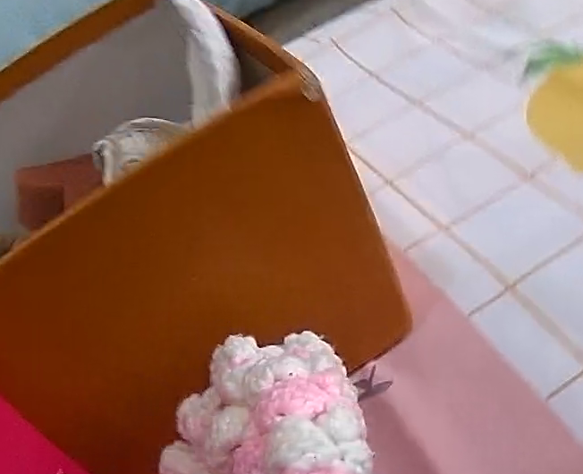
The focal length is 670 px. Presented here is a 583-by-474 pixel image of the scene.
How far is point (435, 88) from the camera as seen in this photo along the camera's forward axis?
14.64 inches

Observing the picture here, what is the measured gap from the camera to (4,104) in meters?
0.347

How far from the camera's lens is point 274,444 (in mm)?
142

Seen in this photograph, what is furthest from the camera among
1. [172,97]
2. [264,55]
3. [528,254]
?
[172,97]

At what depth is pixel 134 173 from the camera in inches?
6.85

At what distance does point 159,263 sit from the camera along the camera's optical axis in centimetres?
18.9

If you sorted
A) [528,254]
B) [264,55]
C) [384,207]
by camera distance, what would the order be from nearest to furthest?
[264,55]
[528,254]
[384,207]

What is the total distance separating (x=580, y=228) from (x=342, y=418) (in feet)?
0.537

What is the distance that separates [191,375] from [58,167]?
0.542 ft

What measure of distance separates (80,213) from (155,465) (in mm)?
103

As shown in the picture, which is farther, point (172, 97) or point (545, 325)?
point (172, 97)

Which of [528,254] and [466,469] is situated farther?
[528,254]

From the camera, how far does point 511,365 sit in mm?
226

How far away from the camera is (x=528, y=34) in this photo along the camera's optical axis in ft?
1.258

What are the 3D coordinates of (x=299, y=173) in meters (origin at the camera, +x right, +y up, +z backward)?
(0.002, 0.019, -0.195)

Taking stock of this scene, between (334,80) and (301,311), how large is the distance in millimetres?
234

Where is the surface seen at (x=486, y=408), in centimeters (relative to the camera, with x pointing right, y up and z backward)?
(6.8, -5.8, -21.8)

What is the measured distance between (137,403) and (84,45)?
0.224 metres

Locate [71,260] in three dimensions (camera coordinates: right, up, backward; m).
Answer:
(-0.061, -0.005, -0.177)

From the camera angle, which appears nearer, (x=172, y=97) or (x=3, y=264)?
(x=3, y=264)

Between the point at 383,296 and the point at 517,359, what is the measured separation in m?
0.054

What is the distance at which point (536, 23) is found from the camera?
1.282 feet

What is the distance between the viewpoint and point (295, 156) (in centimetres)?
19.2
